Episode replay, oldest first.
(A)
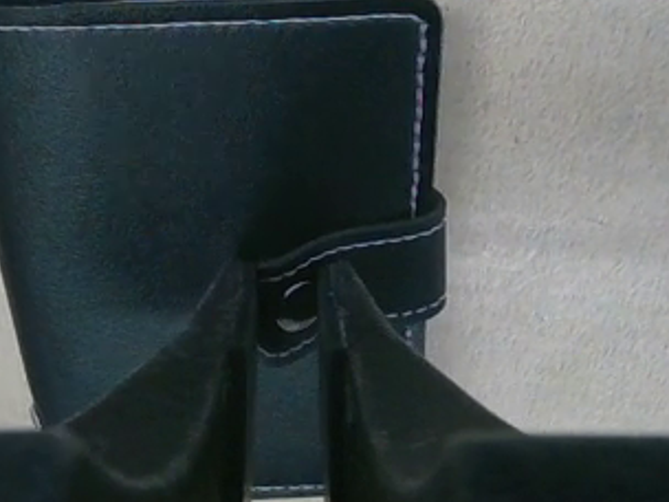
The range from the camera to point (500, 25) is 14.6 centimetres.
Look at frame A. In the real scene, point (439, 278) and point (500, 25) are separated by 4.6 centimetres, point to point.
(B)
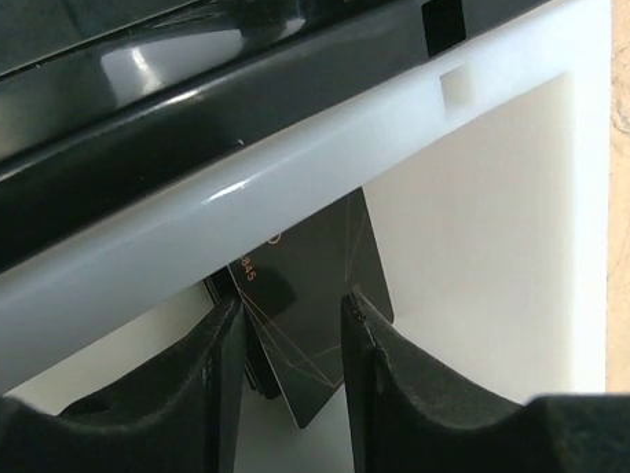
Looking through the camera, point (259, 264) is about 15.1 centimetres away.
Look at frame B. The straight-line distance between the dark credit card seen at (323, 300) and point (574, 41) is 10.4 centimetres.
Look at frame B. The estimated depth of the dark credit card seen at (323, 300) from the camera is 16.8 centimetres.
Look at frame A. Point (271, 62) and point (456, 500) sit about 10.1 centimetres from each other.
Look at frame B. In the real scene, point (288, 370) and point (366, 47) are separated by 12.0 centimetres, point to point.
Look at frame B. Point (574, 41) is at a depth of 8.4 centimetres.
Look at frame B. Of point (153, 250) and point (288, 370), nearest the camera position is point (153, 250).
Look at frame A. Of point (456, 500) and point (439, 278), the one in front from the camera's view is point (456, 500).
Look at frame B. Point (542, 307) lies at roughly 12.1 centimetres from the camera.
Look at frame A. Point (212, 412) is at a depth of 8.5 centimetres.
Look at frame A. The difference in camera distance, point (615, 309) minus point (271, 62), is 4.2 centimetres.
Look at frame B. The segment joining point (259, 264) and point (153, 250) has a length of 9.4 centimetres.
